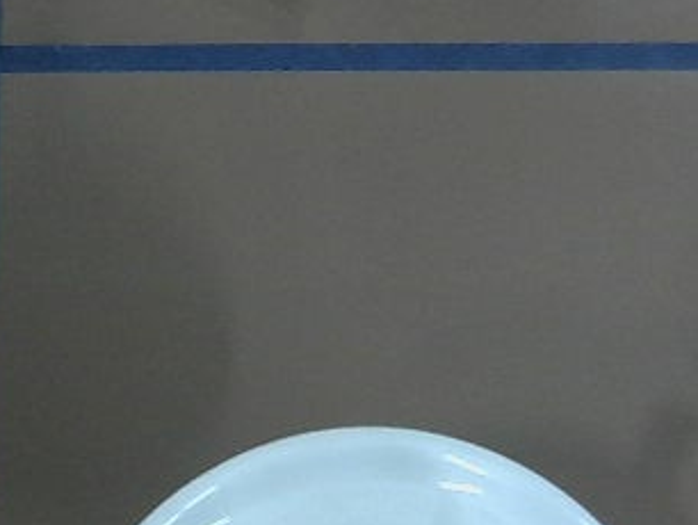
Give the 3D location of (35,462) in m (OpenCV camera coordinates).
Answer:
(-0.104, 0.066, 0.349)

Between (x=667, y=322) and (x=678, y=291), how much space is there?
0.45 inches

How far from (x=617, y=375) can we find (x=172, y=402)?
0.148 meters

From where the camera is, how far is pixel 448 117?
364 mm

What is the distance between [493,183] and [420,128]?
3.1 centimetres

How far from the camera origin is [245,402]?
35.2cm

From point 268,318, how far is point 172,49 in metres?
0.099

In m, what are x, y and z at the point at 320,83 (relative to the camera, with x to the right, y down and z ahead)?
(-0.010, -0.062, 0.365)

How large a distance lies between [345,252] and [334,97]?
0.054 m

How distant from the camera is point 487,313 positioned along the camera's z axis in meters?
0.357

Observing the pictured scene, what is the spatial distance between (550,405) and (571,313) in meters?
0.031

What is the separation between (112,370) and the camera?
35.3 centimetres

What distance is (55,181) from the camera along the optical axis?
14.17 inches

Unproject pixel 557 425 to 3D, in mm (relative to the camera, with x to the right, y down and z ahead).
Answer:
(69, 54, 353)

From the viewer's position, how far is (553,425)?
353 millimetres

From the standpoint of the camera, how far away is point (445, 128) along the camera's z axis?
36.4cm

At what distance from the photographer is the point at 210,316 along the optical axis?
35.6 centimetres

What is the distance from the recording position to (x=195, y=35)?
1.202ft
